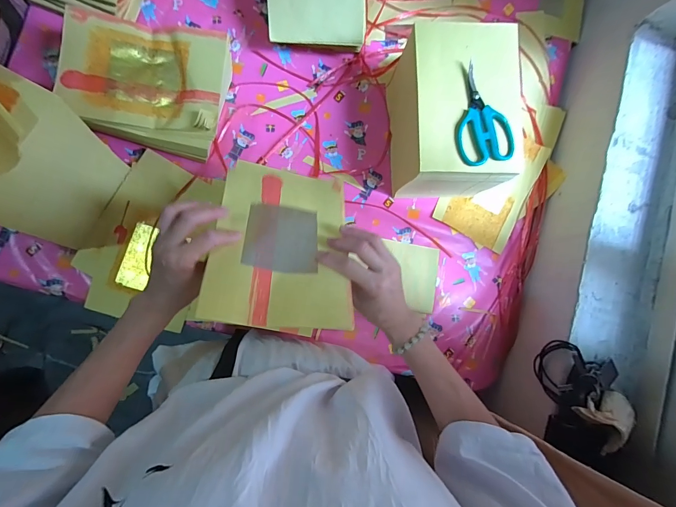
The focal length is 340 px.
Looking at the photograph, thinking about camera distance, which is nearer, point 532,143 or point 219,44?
point 219,44

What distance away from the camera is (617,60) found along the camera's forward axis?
0.62m

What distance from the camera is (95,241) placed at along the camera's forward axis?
57.3 cm

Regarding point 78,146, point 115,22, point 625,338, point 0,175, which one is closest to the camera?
point 0,175

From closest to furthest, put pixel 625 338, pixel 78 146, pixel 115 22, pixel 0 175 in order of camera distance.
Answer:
pixel 0 175 < pixel 78 146 < pixel 115 22 < pixel 625 338

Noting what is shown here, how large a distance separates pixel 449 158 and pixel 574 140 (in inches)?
13.71

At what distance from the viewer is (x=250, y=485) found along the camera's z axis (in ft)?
0.69

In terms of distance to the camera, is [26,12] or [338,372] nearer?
[338,372]

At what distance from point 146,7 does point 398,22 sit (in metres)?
0.46

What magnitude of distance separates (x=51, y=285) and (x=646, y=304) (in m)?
0.96

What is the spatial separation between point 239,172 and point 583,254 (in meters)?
0.56

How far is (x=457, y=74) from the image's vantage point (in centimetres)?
51.5

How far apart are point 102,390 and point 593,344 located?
682 mm

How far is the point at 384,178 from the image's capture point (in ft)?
2.15

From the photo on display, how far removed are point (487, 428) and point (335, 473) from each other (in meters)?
0.23

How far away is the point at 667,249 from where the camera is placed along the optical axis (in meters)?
0.54

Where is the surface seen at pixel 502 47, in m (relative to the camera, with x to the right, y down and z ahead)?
(0.247, -0.311, 0.516)

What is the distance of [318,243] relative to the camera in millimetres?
433

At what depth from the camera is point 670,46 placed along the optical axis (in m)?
0.61

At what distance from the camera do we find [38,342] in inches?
48.37

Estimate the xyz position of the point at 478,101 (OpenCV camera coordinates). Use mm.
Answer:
(209, -227, 510)

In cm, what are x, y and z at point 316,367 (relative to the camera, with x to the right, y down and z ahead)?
(-2.9, 15.2, 45.5)

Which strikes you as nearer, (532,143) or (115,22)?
(115,22)
